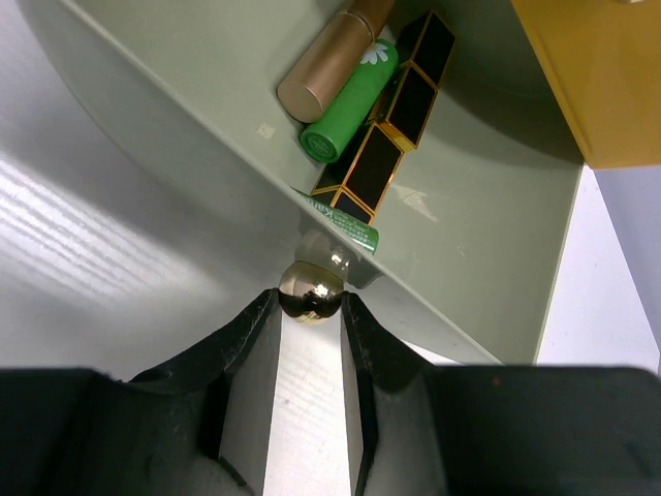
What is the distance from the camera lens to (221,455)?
64 millimetres

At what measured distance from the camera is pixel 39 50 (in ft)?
0.437

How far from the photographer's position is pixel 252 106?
0.169m

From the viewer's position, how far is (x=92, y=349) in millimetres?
142

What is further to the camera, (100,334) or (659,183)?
(659,183)

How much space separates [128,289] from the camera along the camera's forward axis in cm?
15.0

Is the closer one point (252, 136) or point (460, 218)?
point (252, 136)

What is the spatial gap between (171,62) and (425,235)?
143 millimetres

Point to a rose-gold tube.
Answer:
(325, 67)

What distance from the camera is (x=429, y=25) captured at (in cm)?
20.1

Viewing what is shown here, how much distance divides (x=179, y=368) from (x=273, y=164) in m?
0.117

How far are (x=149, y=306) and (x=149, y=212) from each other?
36 millimetres

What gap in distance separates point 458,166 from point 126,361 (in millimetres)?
193

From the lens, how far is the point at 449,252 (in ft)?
0.695

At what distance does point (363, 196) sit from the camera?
177mm

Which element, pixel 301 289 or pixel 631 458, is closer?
pixel 631 458

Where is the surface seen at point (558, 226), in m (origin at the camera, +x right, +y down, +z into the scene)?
(0.117, -0.014, 0.201)

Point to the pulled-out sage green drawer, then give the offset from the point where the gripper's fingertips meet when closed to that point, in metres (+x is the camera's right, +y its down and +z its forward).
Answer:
[475, 217], offset (0.086, -0.037, 0.069)

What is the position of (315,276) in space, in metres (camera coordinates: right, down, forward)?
(-0.004, 0.007, 0.132)

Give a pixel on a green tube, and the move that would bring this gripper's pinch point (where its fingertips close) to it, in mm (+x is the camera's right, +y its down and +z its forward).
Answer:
(351, 103), offset (17, -84, 30)
